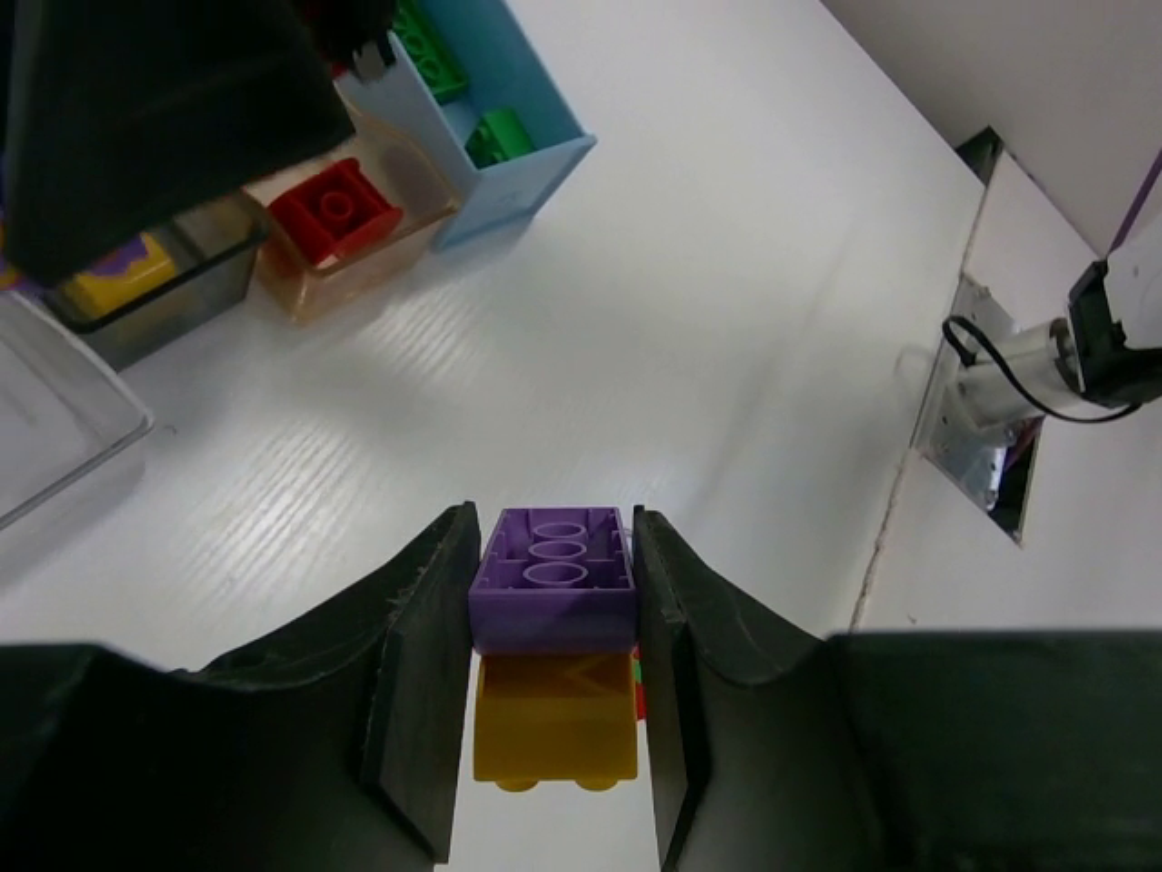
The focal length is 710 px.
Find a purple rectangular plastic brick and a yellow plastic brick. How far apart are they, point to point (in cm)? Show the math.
Purple rectangular plastic brick: at (554, 591), depth ~ 13.1 cm
Yellow plastic brick: at (554, 716), depth ~ 13.4 cm
Offset across the image ~ 2.4 cm
Depth offset = 13.4 - 13.1 = 0.3 cm
Straight-line distance = sqrt(offset across the image**2 + depth offset**2) = sqrt(2.4**2 + 0.3**2) = 2.4 cm
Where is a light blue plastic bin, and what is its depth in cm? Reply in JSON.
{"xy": [502, 195], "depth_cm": 35.5}
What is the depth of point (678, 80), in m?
0.52
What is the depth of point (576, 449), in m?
0.39
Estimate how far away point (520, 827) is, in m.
0.33
